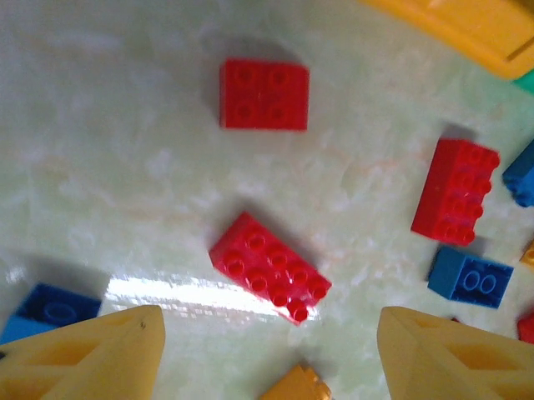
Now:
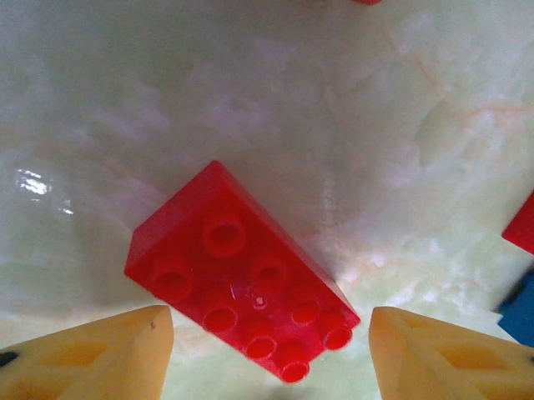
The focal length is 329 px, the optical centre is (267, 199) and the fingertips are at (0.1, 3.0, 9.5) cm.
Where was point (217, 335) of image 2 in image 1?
[257, 296]
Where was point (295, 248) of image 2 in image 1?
[290, 248]
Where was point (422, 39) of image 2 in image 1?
[332, 140]
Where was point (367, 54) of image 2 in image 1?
[307, 151]
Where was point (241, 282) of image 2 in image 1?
[266, 265]
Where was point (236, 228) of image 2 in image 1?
[260, 238]
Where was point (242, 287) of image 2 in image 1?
[267, 267]
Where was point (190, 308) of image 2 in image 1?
[244, 282]
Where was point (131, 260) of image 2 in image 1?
[215, 261]
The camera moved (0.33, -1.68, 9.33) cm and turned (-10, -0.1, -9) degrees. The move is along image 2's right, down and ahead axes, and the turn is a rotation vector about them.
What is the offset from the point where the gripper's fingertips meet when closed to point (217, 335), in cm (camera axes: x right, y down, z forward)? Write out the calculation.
Match in image 1: (257, 296)
Lens distortion: small
Without the rotation = (257, 296) rotated by (10, 0.1, 9) degrees = (248, 234)
Parallax in y = 234 - 335 = -101 px
Pixels from centre = 234 - 199 = 35 px
Depth = (focal length × move down - pixels from centre × move ahead) / parallax = (329 × (-1.68) - 35 × 9.33) / (-101) = (-552.72 - 326.55) / (-101) = -879.27 / (-101) = 8.7 cm
Right of the camera = (x - centre x) × depth / focal length = (217 - 267) × 8.7 / 329 = -1.3 cm
Down from the camera = (y - centre y) × depth / focal length = (335 - 199) × 8.7 / 329 = 3.6 cm
Offset = (right, down, depth) - fingertips = (-1.3, 3.6, 8.7) - (0.1, 3.0, 9.5) = (-1.4, 0.6, -0.8) cm
Between the fingers? yes
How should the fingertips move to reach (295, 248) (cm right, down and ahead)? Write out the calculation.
Match in image 1: (290, 248)
Lens distortion: small
Without the rotation = (290, 248) rotated by (10, 0.1, 9) degrees = (287, 193)
Parallax in y = 193 - 248 = -55 px
Pixels from centre = 193 - 199 = -6 px
Depth = (focal length × move down - pixels from centre × move ahead) / parallax = (329 × (-1.68) - (-6) × 9.33) / (-55) = (-552.72 - (-55.98)) / (-55) = -496.74 / (-55) = 9.0 cm
Right of the camera = (x - centre x) × depth / focal length = (295 - 267) × 9.0 / 329 = 0.8 cm
Down from the camera = (y - centre y) × depth / focal length = (248 - 199) × 9.0 / 329 = 1.3 cm
Offset = (right, down, depth) - fingertips = (0.8, 1.3, 9.0) - (0.1, 3.0, 9.5) = (0.7, -1.7, -0.5) cm
Between the fingers? maybe
